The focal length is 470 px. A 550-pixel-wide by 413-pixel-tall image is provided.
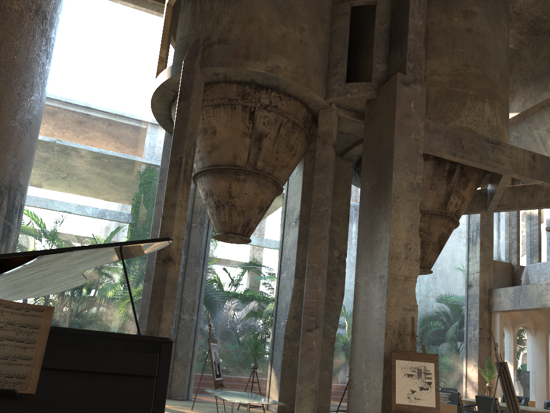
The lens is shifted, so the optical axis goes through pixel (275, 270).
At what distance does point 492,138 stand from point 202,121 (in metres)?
6.34

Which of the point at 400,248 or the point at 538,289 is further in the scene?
the point at 538,289

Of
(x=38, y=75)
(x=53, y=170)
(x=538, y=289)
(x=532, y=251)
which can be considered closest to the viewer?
(x=38, y=75)

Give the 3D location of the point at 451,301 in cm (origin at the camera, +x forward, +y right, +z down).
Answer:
(5148, 1924, 344)

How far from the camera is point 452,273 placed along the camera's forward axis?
189ft

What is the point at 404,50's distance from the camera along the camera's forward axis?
8.72 metres

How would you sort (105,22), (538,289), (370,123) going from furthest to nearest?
(105,22) → (538,289) → (370,123)

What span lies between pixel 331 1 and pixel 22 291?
976cm

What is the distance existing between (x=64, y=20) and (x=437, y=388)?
26892 millimetres

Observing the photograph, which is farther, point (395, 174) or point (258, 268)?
point (258, 268)

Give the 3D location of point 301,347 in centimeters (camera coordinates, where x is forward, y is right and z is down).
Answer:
(883, 49, 143)

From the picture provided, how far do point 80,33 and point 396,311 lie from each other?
24.9 meters

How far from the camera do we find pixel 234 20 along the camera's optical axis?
8.76 metres

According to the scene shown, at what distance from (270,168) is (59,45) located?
21036mm

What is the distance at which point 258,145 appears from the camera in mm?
9368

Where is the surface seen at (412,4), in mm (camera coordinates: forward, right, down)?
(8827, 2566, -4976)

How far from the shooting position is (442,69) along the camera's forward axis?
10.4 m

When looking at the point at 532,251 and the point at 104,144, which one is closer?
the point at 532,251

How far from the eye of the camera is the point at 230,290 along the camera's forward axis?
46536 mm

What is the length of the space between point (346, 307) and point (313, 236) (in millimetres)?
40915

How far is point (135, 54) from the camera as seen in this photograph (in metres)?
26.2

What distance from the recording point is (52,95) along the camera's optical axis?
42587 mm

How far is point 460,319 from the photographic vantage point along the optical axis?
52197 millimetres
